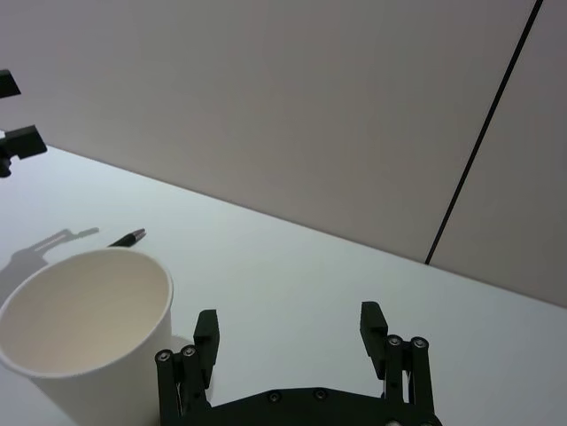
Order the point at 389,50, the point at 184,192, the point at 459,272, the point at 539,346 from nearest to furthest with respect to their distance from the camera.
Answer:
the point at 389,50 → the point at 539,346 → the point at 459,272 → the point at 184,192

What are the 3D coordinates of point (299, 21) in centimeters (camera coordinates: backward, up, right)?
(-31.5, 17.4, 1.7)

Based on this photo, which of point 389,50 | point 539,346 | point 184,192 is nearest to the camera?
point 389,50

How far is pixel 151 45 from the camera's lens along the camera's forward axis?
0.40 m

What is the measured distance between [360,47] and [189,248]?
0.28 metres

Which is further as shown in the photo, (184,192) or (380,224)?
(184,192)

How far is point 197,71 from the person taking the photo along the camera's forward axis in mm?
392

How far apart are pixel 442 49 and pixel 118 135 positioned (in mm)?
433

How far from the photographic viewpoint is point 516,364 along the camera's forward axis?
319mm

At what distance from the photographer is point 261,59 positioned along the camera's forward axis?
352 millimetres

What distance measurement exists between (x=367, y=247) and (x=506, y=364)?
0.584ft

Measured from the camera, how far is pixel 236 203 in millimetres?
482

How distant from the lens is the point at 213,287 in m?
0.37

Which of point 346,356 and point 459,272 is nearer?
point 346,356

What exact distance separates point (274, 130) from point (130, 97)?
209 mm

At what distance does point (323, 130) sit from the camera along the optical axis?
36.6 centimetres

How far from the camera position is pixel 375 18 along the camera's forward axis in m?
0.29

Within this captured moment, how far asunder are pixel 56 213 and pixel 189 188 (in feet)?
0.56

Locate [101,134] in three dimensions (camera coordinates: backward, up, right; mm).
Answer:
(-520, 118, -269)

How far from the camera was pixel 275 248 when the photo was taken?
414 millimetres

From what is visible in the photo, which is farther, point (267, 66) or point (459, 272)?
point (459, 272)

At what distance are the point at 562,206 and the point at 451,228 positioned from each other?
0.10 metres

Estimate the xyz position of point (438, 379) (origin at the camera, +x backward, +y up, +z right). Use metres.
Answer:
(-0.309, -0.148, 0.141)
